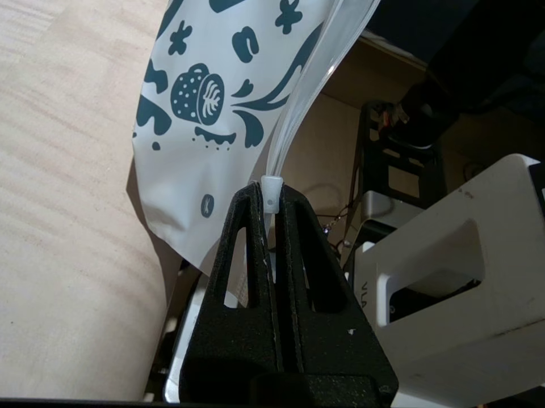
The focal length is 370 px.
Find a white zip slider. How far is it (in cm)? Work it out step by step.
Location: (272, 193)
Edges: (269, 213), (272, 176)
Span in the image = √((272 - 269)² + (213 - 176)²) = 37 px
Physical span ≈ 1.2 cm
Distance = focal length × physical span / span in the image = 370 × 1.2 / 37 = 12.0 cm
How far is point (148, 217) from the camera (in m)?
0.194
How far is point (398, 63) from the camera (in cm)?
136.5
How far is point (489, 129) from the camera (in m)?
1.532
